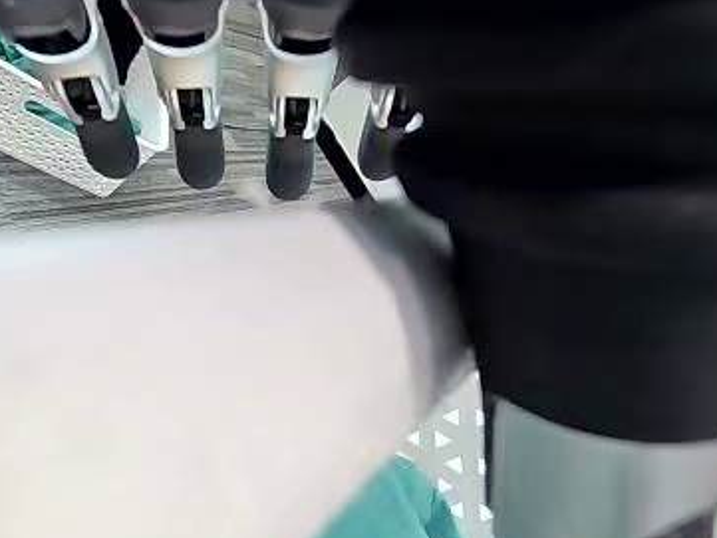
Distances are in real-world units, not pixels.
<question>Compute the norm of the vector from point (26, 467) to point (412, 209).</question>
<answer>1.8 inches</answer>
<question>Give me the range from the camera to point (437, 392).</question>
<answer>2.5 inches</answer>
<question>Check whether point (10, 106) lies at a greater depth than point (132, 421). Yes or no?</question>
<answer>yes</answer>
